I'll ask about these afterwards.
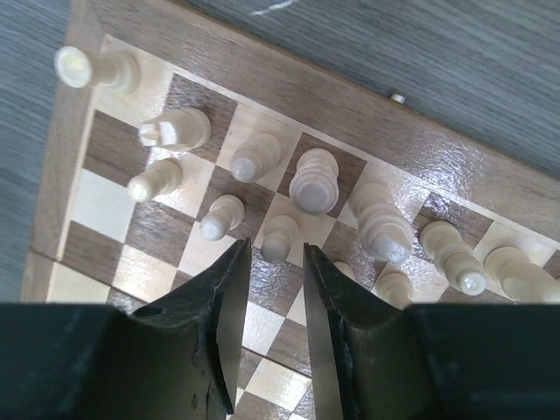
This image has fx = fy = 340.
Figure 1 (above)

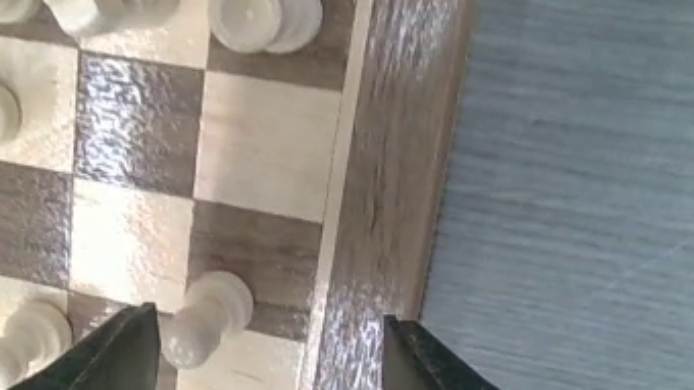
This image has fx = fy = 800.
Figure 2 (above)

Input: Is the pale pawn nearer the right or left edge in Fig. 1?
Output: Right
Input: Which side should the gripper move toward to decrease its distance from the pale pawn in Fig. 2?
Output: Left
